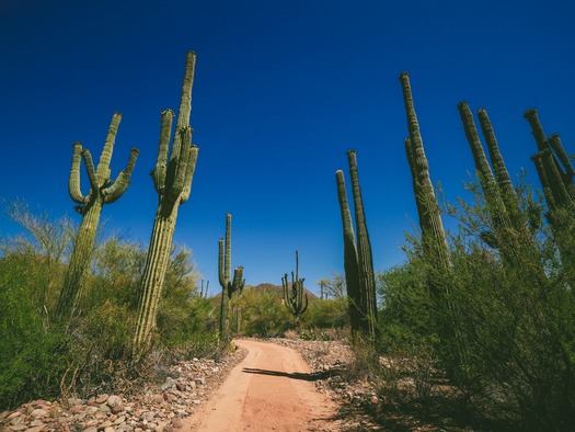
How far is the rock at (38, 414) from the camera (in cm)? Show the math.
Endpoints: (30, 414), (48, 413)
Real size ≈ 21.6 cm
Size in pixels = √((48 − 30)² + (414 − 413)²) = 18 px
Focal length ≈ 300 px
Depth = focal length × real size ÷ size in pixels = 300 × 21.6 ÷ 18 = 360.0 cm
